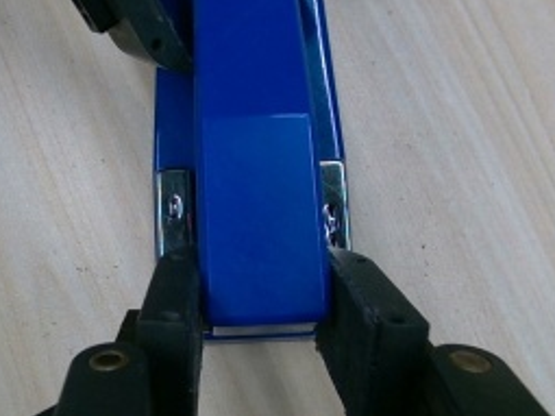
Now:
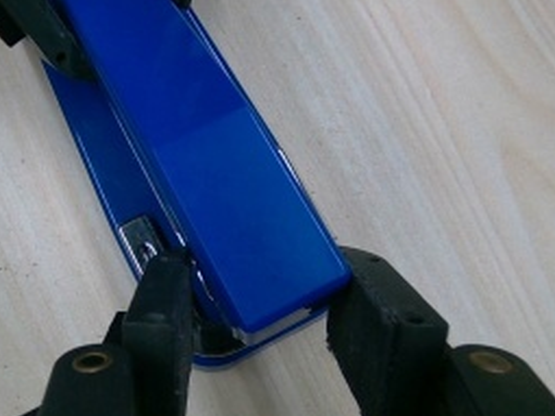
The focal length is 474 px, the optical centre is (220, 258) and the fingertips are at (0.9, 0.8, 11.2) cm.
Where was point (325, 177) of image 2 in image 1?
[413, 183]
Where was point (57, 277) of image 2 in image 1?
[138, 280]
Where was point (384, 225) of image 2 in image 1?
[474, 234]
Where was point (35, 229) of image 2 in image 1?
[116, 231]
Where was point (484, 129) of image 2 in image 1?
out of view
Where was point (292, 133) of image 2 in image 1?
[380, 136]
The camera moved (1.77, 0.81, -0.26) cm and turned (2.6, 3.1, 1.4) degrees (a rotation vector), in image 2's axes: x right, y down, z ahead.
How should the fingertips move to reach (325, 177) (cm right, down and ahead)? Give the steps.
In image 1: (413, 183)
Lens distortion: small
With the camera's turn undone = (413, 183) rotated by (-2.6, -3.1, -1.4) degrees = (381, 202)
Parallax in x = 381 - 325 = 56 px
Pixels from centre = 381 - 220 = 161 px
Depth = (focal length * move right - pixels from centre * move ahead) / parallax = (474 * 1.77 - 161 * (-0.26)) / 56 = (838.98 - (-41.86)) / 56 = 880.84 / 56 = 15.7 cm
Right of the camera = (x - centre x) * depth / focal length = (325 - 220) * 15.7 / 474 = 3.5 cm
Down from the camera = (y - centre y) * depth / focal length = (177 - 258) * 15.7 / 474 = -2.7 cm
From the fingertips = (right, down, depth) - fingertips = (3.5, -2.7, 15.7) - (0.9, 0.8, 11.2) = (2.6, -3.5, 4.5) cm
Is that point where the fingertips would close? no
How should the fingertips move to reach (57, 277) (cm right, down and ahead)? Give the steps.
In image 1: (138, 280)
Lens distortion: small
With the camera's turn undone = (138, 280) rotated by (-2.6, -3.1, -1.4) degrees = (112, 304)
Parallax in x = 112 - 57 = 55 px
Pixels from centre = 112 - 220 = -108 px
Depth = (focal length * move right - pixels from centre * move ahead) / parallax = (474 * 1.77 - (-108) * (-0.26)) / 55 = (838.98 - 28.08) / 55 = 810.9 / 55 = 14.7 cm
Right of the camera = (x - centre x) * depth / focal length = (57 - 220) * 14.7 / 474 = -5.1 cm
Down from the camera = (y - centre y) * depth / focal length = (277 - 258) * 14.7 / 474 = 0.6 cm
From the fingertips = (right, down, depth) - fingertips = (-5.1, 0.6, 14.7) - (0.9, 0.8, 11.2) = (-6.0, -0.2, 3.5) cm
Is that point where the fingertips would close? no
